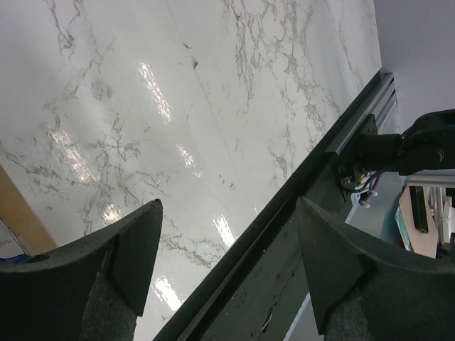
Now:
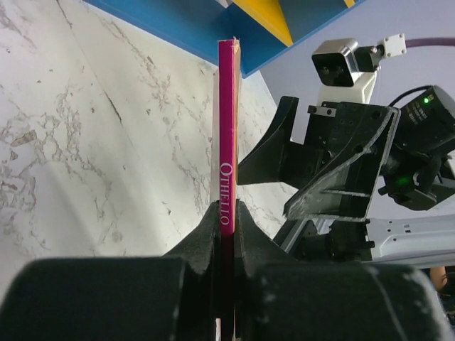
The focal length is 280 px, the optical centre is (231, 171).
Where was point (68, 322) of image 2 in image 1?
on the gripper
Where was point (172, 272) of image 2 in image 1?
on the gripper
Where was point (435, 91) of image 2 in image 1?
moved
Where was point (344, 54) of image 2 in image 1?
moved
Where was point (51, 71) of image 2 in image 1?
out of view
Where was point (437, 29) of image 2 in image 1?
out of view
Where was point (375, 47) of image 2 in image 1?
moved
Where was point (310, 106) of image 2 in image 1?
moved
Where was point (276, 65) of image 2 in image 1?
out of view
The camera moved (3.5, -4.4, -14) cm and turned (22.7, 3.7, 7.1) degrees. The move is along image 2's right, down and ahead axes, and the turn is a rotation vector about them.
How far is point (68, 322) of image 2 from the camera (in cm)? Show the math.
In image 1: it moves with the camera, so can't triangulate
Depth ≈ 3.0 cm
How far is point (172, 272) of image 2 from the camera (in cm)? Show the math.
In image 1: it moves with the camera, so can't triangulate
Depth ≈ 3.5 cm
